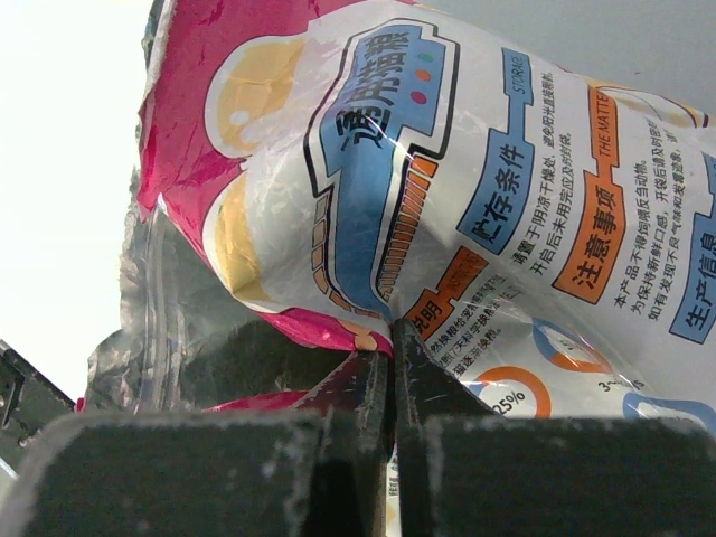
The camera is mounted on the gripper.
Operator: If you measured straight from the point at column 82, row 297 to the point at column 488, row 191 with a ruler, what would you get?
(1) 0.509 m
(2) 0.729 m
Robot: (1) 0.509 m
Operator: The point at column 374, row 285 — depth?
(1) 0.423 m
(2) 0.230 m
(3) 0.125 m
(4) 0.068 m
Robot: (3) 0.125 m
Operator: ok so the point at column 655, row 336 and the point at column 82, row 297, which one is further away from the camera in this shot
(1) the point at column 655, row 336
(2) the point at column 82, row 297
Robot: (2) the point at column 82, row 297
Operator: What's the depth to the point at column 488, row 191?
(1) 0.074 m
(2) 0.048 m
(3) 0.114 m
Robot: (3) 0.114 m
